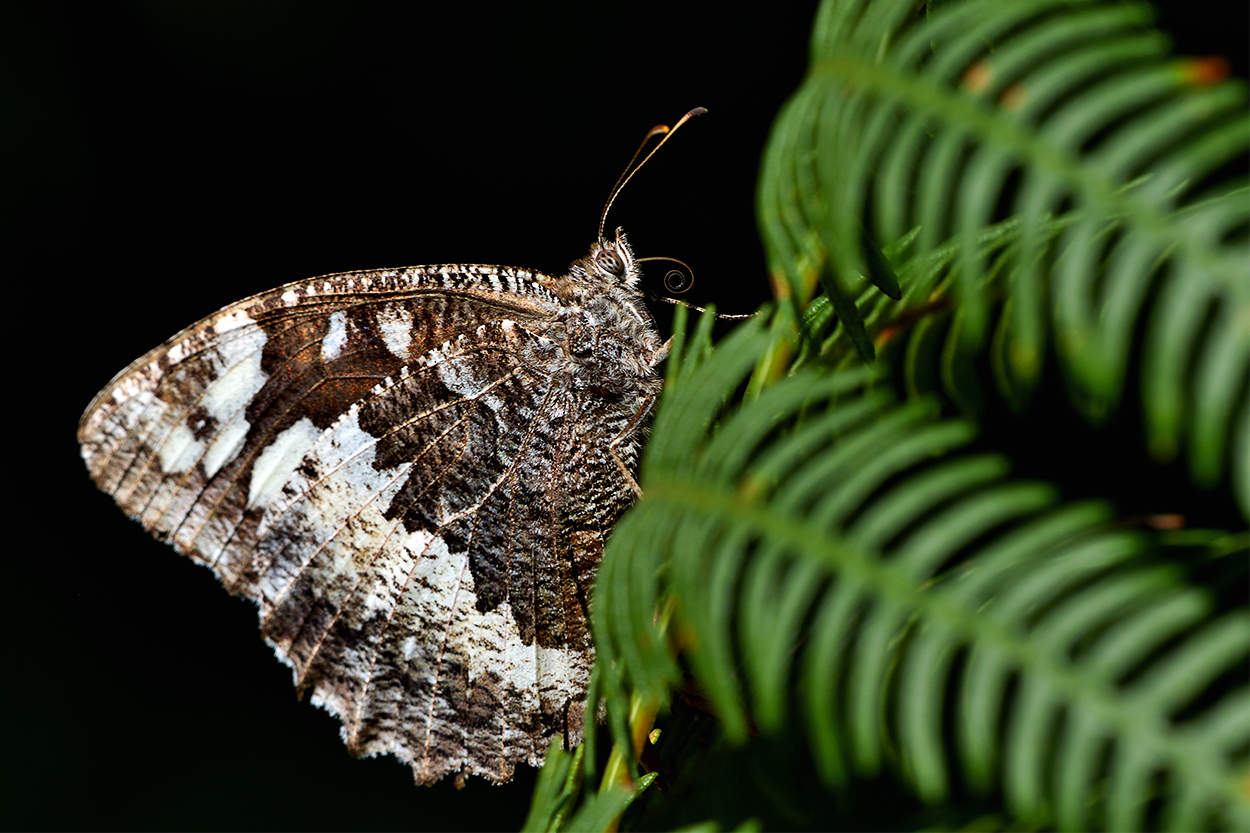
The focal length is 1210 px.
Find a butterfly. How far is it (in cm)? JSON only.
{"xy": [403, 484], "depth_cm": 8.5}
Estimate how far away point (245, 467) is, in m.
0.082
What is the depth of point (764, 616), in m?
0.042
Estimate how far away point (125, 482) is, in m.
0.081
